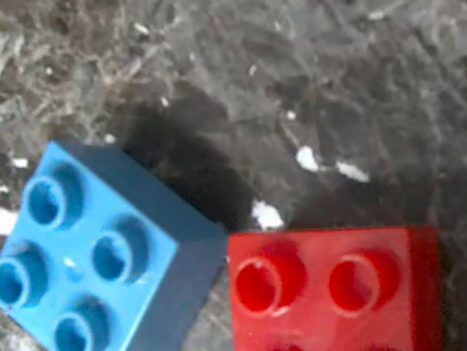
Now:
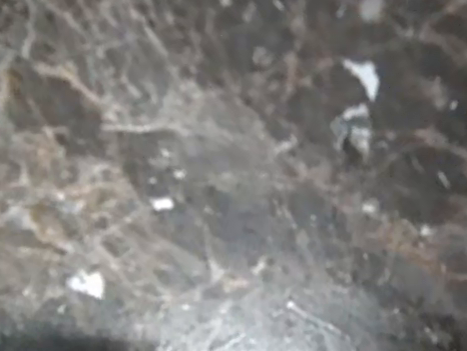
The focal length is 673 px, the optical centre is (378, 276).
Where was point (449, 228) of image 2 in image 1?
out of view
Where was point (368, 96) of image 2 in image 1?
out of view
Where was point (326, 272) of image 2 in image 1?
out of view
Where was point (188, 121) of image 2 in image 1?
out of view
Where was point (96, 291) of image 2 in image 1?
out of view
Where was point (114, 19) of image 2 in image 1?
out of view
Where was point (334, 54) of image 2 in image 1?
out of view
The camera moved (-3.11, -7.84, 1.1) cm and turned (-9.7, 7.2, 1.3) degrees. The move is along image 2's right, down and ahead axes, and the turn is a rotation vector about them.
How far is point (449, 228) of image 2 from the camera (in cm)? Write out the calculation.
Same point in image 1: out of view, so can't triangulate
Depth by eye ~ 9.5 cm
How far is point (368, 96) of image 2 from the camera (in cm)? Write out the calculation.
Same point in image 1: out of view, so can't triangulate
Depth by eye ~ 9.2 cm
